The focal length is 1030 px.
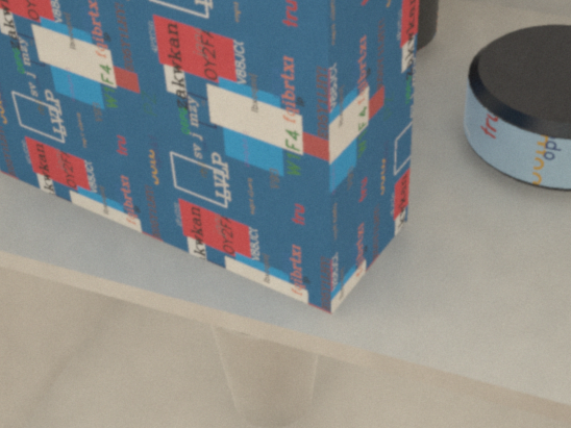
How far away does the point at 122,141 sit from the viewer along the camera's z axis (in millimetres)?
393

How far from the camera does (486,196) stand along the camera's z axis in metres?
0.433

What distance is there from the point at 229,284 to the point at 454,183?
0.361 feet

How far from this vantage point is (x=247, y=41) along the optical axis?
0.325 meters

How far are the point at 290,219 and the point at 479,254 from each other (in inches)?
3.42

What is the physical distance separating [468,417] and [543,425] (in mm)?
49

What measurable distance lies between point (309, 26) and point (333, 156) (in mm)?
49

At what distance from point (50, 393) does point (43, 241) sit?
0.314 metres

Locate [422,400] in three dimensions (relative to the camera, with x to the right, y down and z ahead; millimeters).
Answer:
(92, 125, 692)

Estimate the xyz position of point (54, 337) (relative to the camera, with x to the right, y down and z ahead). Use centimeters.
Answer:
(-15.7, 8.4, 70.3)

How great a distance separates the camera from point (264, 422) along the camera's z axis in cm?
67.6

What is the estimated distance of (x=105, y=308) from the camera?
76.6cm

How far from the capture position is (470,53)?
51.7cm

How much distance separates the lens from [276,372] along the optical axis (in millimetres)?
632

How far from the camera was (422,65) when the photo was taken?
1.674 feet

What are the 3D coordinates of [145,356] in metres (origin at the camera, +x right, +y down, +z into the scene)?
(-0.099, 0.101, 0.731)

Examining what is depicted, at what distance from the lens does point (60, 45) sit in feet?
1.245

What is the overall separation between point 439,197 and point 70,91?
157mm
